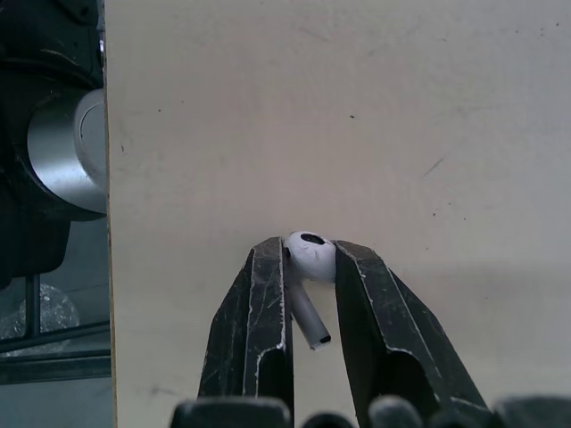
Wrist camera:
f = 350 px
[request] In this photo, does point (444, 65) lie less than 20 centimeters from the point the shot was taken from? (Y/N)
[reply] Y.
[request] What depth would a depth sensor at the camera report for point (129, 271)? [centimeters]
[reply] 10.5
[request] Say how far point (494, 16) is from point (359, 181). [centimeters]
[reply] 6.2
[request] Depth to point (486, 240), please. [centimeters]
[reply] 9.6
